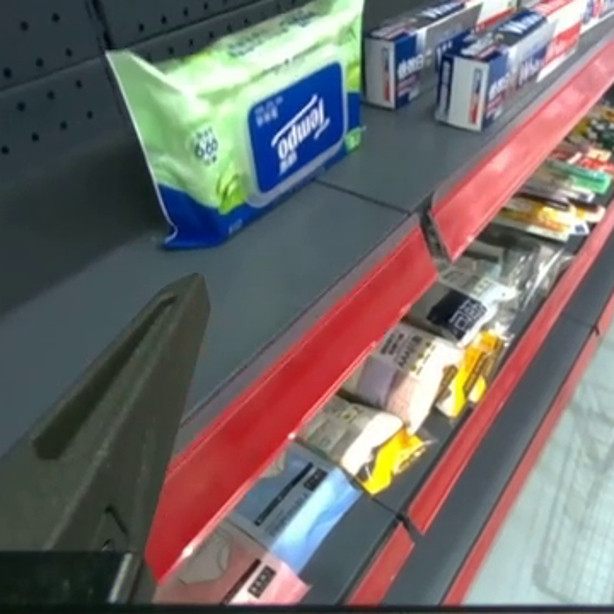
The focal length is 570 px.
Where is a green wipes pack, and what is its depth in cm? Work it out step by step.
Pixel: (244, 110)
Endpoints: (236, 34), (278, 201)
Apparent span = sqrt((278 - 236)^2 + (201 - 34)^2) = 172 px
True span: about 10.1 cm
Distance from the camera = focal length * true span / apparent span = 570 * 10.1 / 172 = 33.5 cm
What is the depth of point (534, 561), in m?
1.121
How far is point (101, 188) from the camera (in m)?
0.432
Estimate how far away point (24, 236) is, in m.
0.394
